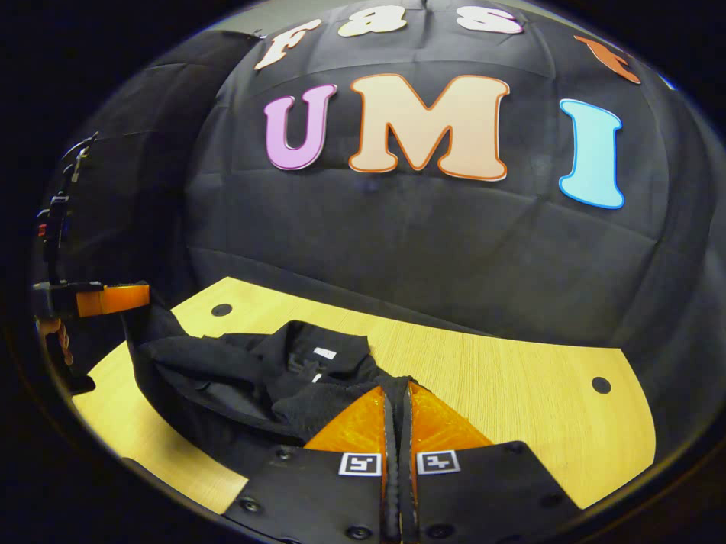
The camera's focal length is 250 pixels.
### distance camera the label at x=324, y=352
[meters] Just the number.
0.386

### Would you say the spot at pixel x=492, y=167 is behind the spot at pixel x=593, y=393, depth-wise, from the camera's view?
Yes.

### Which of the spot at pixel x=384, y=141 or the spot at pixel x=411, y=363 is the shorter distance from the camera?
spot at pixel x=411, y=363

